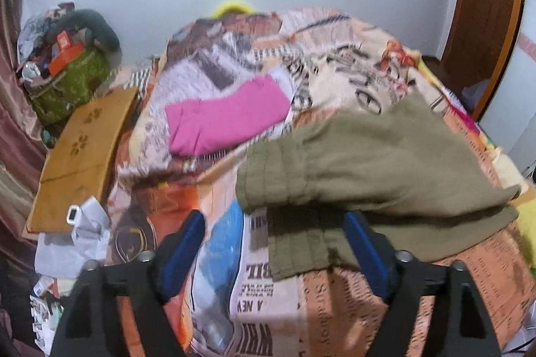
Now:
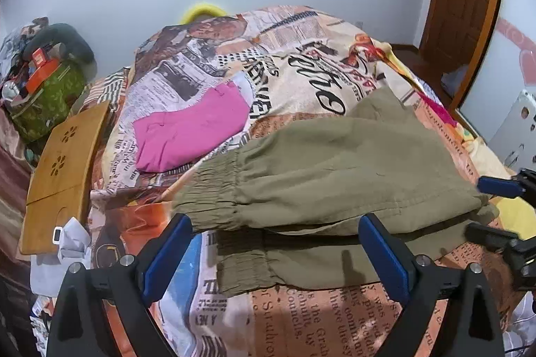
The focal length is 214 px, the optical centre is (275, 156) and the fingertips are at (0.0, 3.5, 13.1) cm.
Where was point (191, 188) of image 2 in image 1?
[250, 165]
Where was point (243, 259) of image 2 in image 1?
[298, 239]
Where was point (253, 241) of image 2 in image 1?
[308, 222]
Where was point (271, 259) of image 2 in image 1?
[328, 239]
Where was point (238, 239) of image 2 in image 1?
[291, 220]
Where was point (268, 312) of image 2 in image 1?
[320, 295]
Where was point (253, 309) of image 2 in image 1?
[304, 293]
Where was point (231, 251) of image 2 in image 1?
[285, 232]
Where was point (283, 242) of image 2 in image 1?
[340, 223]
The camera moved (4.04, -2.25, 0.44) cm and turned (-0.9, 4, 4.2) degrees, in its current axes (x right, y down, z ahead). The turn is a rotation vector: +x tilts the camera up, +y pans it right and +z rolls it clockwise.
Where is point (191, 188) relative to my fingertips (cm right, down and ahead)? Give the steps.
Match in image 1: (250, 165)
Lens distortion: too large to triangulate
Depth ≈ 18.7 cm
Right of the camera ≈ -7.7 cm
Down from the camera ≈ 3.0 cm
Offset = (right, down, depth) - fingertips = (-7.7, 3.0, 18.7) - (0.0, 3.5, 13.1) = (-7.7, -0.5, 5.6) cm
If I closed now, would that point be between the fingertips? no
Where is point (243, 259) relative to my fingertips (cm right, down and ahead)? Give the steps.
Match in image 1: (298, 239)
Lens distortion: too large to triangulate
Depth ≈ 16.7 cm
Right of the camera ≈ -2.7 cm
Down from the camera ≈ 8.8 cm
Offset = (right, down, depth) - fingertips = (-2.7, 8.8, 16.7) - (0.0, 3.5, 13.1) = (-2.7, 5.3, 3.6) cm
If I closed now, would that point be between the fingertips? no
